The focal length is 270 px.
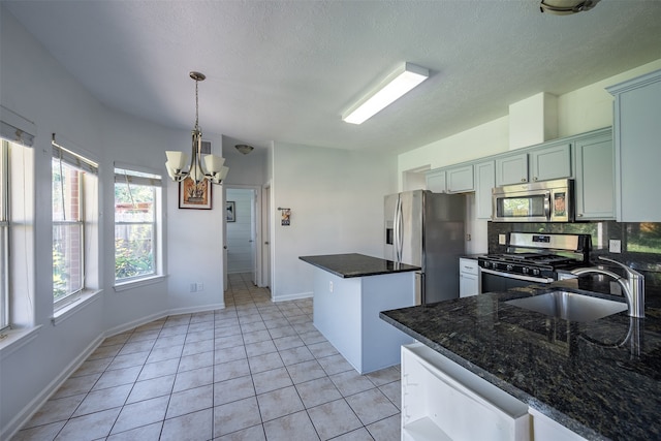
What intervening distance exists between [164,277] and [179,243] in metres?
0.50

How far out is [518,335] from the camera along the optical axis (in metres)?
1.04

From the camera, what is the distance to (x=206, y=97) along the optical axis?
290 centimetres

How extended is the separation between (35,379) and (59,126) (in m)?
2.00

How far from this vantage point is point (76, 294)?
2795 millimetres

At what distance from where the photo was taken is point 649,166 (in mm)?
1904

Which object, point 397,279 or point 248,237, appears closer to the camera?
point 397,279

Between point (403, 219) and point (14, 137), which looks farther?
point (403, 219)

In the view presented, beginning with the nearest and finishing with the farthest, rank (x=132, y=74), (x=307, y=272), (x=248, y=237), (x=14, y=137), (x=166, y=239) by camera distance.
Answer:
(x=14, y=137) → (x=132, y=74) → (x=166, y=239) → (x=307, y=272) → (x=248, y=237)

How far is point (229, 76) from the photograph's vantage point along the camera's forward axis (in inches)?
98.3

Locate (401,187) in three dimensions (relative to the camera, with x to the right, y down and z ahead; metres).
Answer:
(1.40, -0.65, 5.43)

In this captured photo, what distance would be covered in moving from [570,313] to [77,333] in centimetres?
402

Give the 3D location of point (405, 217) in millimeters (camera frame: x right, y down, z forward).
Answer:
(1120, -46, 4109)

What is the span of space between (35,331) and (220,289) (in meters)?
2.25

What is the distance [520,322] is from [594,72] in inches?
104

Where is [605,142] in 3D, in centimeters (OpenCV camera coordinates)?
(240, -69, 240)

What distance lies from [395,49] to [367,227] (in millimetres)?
3469

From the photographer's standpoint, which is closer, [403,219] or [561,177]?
[561,177]

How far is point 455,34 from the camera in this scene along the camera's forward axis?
1.97 m

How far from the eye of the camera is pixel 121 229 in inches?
135

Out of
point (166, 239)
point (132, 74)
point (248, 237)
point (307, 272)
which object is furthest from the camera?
point (248, 237)

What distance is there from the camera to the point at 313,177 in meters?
4.83

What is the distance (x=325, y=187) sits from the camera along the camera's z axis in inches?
194
